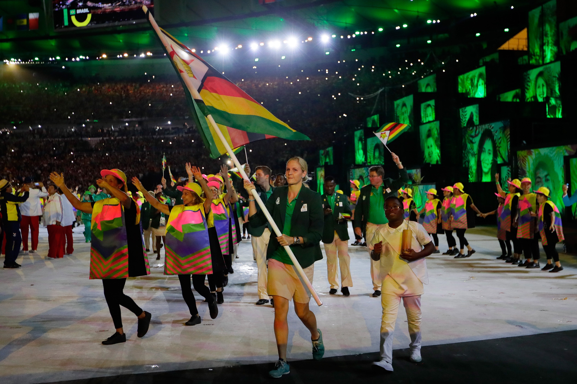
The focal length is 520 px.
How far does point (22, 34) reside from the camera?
3528cm

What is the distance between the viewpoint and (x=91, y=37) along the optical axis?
3709 centimetres

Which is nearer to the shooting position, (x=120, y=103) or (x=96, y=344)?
(x=96, y=344)

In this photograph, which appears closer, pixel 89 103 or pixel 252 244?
pixel 252 244

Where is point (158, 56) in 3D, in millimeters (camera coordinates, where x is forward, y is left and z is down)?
(40125, 10057, -10490)

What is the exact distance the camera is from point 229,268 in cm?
893

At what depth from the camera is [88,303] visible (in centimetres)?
707

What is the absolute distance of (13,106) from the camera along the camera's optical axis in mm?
40219

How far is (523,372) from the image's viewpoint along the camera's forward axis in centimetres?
402

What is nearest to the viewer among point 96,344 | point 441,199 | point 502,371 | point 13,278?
point 502,371

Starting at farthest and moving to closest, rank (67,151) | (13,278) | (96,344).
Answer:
(67,151) → (13,278) → (96,344)

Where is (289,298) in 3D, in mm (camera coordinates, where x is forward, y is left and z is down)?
(4141, -10, 848)

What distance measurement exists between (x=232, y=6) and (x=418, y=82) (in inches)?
462

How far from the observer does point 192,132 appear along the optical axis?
37.8 m

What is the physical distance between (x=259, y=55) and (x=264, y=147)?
7970 mm

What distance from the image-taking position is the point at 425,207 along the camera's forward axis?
12930mm

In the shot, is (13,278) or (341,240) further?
(13,278)

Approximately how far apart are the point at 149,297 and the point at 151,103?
35.3 m

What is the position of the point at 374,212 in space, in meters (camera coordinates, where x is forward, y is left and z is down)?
(7.43, -1.23, 0.29)

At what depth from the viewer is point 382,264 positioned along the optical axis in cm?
440

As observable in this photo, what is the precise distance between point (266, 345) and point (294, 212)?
1.46 metres

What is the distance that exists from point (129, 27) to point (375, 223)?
31614 mm

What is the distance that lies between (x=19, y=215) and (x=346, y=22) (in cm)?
2626
